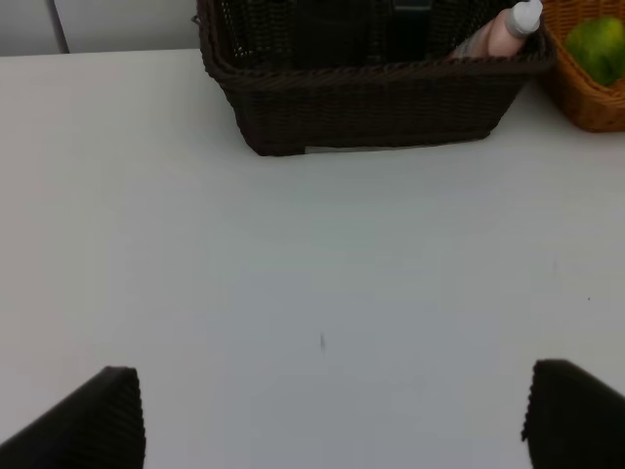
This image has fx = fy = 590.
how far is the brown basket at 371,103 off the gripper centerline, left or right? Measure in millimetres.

With respect to the gripper tips, the lateral displacement of the brown basket at 371,103 is 44 mm to the right.

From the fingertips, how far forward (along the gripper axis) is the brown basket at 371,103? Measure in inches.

Along where the gripper points, the separation between its tips and the brown basket at 371,103 is 15.5 in.

